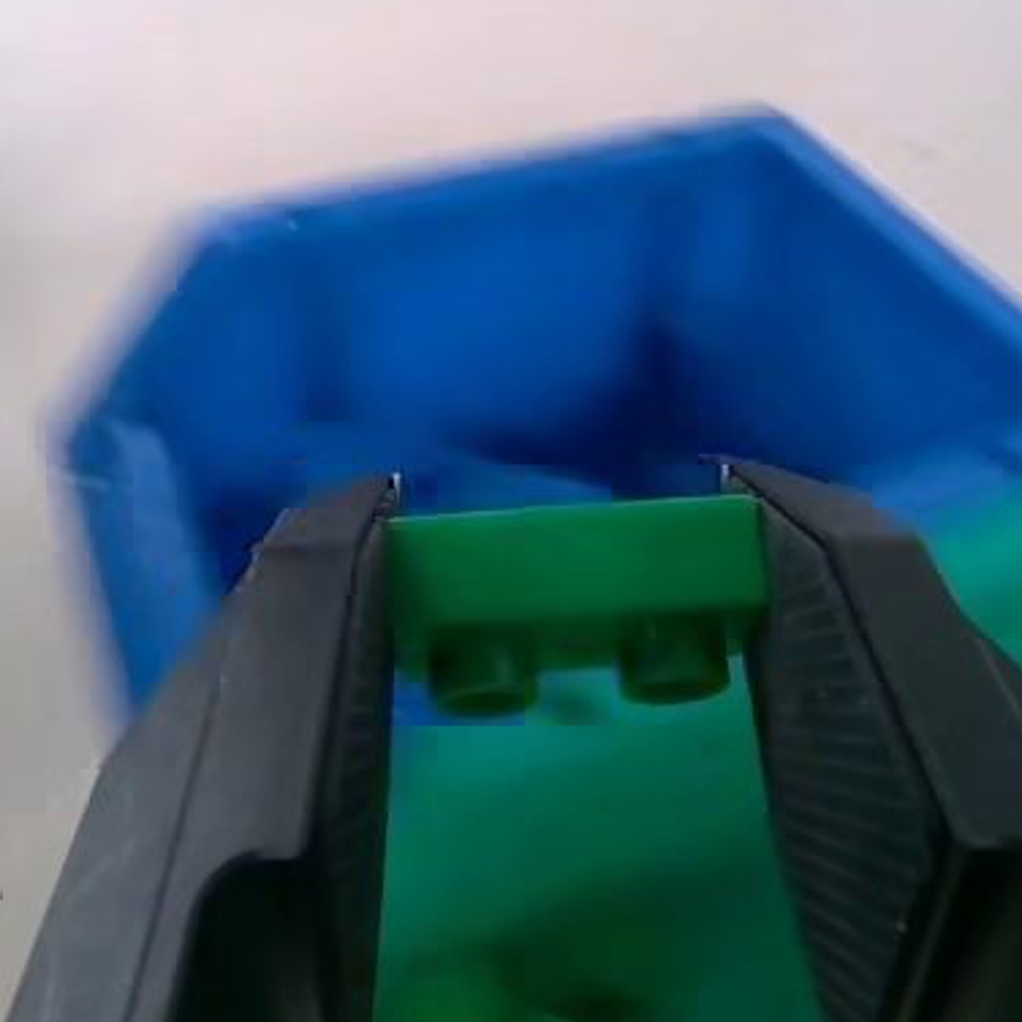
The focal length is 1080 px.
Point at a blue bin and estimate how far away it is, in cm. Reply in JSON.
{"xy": [800, 297], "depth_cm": 25.0}
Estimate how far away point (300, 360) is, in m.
0.224
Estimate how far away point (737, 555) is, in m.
0.088
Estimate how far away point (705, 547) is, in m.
0.088
